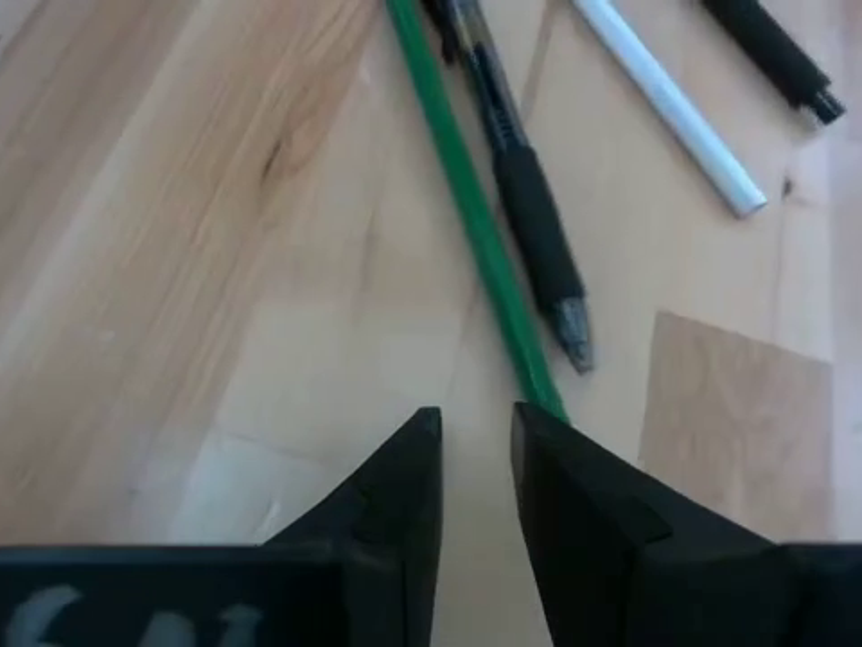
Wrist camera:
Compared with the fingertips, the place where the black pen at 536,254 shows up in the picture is higher.
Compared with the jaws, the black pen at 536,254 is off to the right.
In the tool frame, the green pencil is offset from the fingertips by 1 cm right, 2 cm up and 3 cm forward.
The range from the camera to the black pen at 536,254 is 13 cm.
